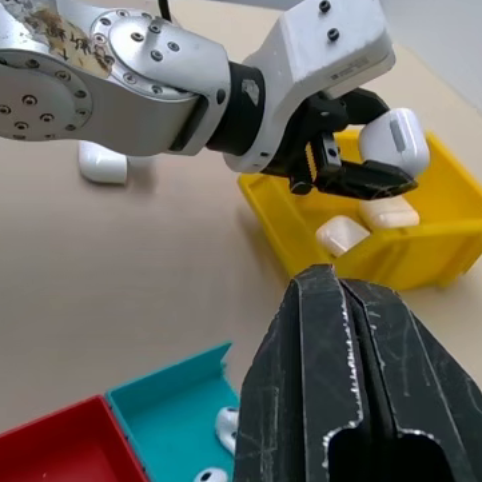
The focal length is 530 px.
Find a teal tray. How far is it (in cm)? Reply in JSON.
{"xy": [164, 410], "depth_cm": 27.5}
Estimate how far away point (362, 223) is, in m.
0.436
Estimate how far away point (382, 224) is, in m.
0.399
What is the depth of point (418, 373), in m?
0.067
